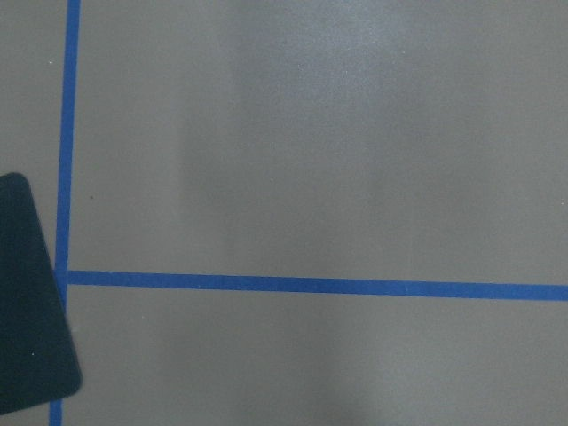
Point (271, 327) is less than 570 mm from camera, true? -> yes
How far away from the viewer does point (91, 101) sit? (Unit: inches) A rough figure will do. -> around 12 in
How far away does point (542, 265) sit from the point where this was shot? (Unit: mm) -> around 263 mm
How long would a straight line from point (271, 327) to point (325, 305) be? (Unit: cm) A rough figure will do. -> around 4 cm
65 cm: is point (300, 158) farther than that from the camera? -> no
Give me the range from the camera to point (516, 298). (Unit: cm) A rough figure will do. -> around 26 cm
